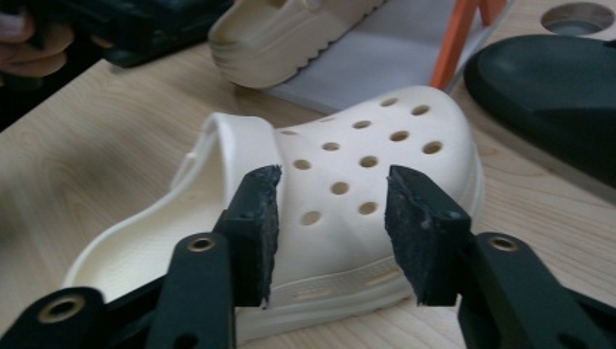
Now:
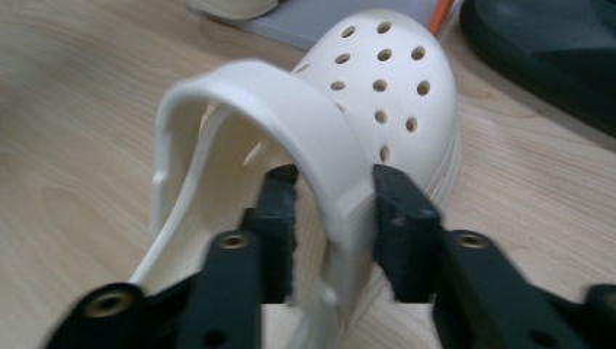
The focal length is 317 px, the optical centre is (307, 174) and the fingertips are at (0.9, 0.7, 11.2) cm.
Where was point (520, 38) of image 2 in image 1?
[522, 96]
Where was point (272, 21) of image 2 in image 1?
[290, 87]
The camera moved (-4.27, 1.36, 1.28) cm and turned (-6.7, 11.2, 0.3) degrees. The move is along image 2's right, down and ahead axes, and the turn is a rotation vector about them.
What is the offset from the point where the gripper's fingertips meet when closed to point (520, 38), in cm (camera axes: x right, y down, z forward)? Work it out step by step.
Match in image 1: (522, 96)
Lens distortion: small
Without the rotation = (522, 96) rotated by (6.7, -11.2, -0.3) degrees = (446, 65)
Parallax in x = 446 - 520 = -74 px
Pixels from centre = 446 - 307 = 139 px
Depth = (focal length * move right - pixels from centre * move ahead) / parallax = (317 * (-4.27) - 139 * 1.28) / (-74) = (-1353.59 - 177.92) / (-74) = -1531.51 / (-74) = 20.7 cm
Right of the camera ~ 14.1 cm
Down from the camera ~ -9.0 cm
From the fingertips = (right, down, depth) - fingertips = (14.1, -9.0, 20.7) - (0.9, 0.7, 11.2) = (13.2, -9.7, 9.5) cm
Would closing now pinch that exact spot? no
